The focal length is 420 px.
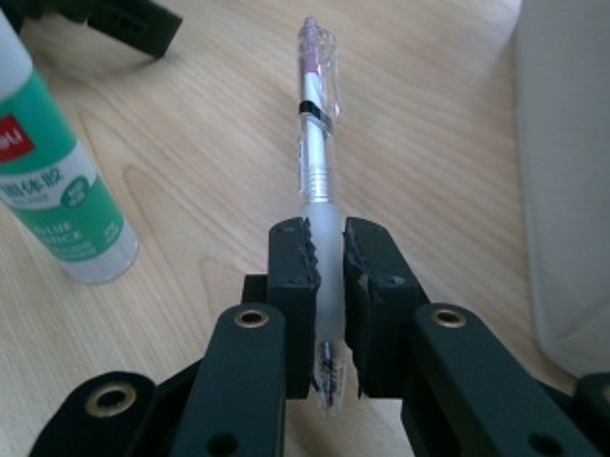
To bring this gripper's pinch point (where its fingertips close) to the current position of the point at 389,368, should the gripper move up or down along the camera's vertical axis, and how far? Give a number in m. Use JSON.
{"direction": "down", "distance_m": 0.019}

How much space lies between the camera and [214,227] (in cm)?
15.0

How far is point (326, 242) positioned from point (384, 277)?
0.072ft

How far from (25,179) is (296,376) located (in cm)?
7.9

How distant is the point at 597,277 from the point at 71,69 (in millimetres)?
241

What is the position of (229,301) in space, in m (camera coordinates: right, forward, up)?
(-0.024, 0.132, -0.024)

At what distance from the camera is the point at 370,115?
0.184 m

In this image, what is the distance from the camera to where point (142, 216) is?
0.154 metres

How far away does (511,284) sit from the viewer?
0.442 feet

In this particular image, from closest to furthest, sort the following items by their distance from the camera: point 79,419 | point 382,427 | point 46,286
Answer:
point 79,419, point 382,427, point 46,286

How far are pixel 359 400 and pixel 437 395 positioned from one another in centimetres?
5.0

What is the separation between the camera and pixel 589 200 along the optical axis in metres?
0.106

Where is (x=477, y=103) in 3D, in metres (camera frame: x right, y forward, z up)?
(0.077, 0.187, 0.056)

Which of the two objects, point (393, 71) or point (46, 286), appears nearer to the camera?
point (46, 286)

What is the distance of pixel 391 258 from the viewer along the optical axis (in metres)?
0.084

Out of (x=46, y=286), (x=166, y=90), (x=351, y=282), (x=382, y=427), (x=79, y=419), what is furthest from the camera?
(x=166, y=90)

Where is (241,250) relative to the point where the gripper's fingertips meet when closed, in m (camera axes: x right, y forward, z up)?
(-0.027, 0.031, -0.001)

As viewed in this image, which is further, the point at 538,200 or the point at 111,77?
the point at 111,77

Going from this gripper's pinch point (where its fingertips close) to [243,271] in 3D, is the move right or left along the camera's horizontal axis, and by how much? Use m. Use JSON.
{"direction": "left", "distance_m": 0.026}

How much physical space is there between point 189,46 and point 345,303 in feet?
0.615

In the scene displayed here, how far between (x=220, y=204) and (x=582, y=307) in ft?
0.383

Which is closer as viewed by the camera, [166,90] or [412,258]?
[412,258]

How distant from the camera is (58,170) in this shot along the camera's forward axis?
3.96 inches

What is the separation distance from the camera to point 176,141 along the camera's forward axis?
0.177 meters

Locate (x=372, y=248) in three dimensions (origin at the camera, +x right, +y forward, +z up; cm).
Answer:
(1.4, 8.8, -0.4)

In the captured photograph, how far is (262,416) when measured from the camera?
0.050 m

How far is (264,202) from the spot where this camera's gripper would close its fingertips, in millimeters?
51
